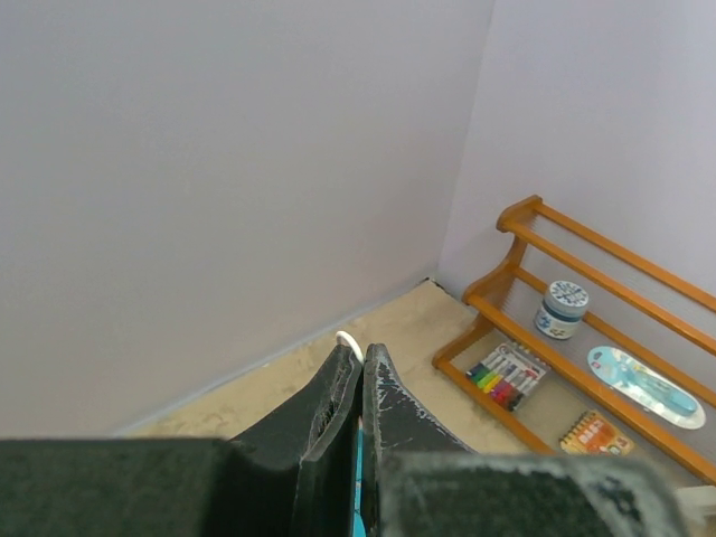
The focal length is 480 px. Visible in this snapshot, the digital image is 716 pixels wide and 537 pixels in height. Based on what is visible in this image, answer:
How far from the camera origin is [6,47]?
429 mm

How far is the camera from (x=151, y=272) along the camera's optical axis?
2.078 ft

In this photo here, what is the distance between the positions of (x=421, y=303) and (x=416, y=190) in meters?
0.249

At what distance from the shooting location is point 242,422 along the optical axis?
766mm

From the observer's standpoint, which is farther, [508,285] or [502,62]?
[508,285]

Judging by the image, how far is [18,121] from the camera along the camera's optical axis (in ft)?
1.515

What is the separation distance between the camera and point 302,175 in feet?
2.299

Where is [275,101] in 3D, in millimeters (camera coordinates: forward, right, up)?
(610, -102, 209)

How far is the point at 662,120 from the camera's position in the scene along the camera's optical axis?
623mm

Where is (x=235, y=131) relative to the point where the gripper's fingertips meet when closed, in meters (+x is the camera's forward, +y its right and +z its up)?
(0.452, -0.151, 0.194)

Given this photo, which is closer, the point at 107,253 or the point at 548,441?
the point at 107,253

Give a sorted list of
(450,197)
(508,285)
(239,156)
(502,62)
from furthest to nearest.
1. (450,197)
2. (508,285)
3. (502,62)
4. (239,156)

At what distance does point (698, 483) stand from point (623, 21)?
0.693m

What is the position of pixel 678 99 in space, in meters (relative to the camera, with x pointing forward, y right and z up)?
(0.601, 0.420, 0.222)

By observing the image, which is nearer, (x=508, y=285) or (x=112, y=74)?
(x=112, y=74)

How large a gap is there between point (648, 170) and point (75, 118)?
0.713m

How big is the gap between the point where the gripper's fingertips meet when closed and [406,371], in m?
0.739

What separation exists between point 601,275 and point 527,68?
1.172 ft

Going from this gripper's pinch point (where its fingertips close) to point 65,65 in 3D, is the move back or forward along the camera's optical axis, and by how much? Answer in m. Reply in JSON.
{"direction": "forward", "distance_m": 0.311}

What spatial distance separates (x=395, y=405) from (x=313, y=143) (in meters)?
0.628

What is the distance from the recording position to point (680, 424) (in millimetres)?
614

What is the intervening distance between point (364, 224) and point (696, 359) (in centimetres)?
56.8

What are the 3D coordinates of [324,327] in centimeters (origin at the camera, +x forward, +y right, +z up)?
(93.1, -6.2, -11.3)

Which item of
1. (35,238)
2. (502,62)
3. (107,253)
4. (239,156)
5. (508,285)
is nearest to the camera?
(35,238)

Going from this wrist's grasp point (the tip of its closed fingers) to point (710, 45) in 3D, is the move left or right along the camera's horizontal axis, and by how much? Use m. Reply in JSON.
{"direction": "right", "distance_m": 0.428}

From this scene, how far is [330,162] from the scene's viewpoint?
28.36 inches

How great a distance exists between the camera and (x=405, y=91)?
736 mm
